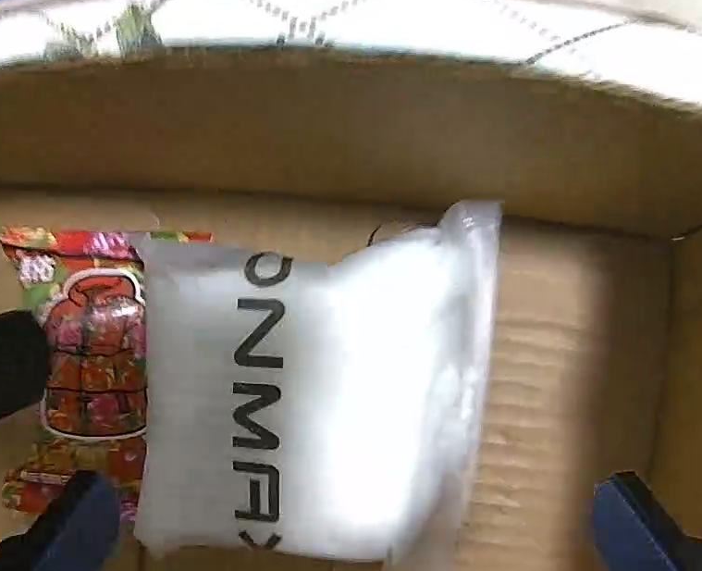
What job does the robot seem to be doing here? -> picking packages from a box
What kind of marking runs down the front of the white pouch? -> large dark lettering
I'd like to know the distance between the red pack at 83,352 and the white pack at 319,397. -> 3.5 inches
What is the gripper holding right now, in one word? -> nothing
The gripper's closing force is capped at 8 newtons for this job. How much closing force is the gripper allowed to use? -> 8 newtons
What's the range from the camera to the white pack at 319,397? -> 5.5 inches
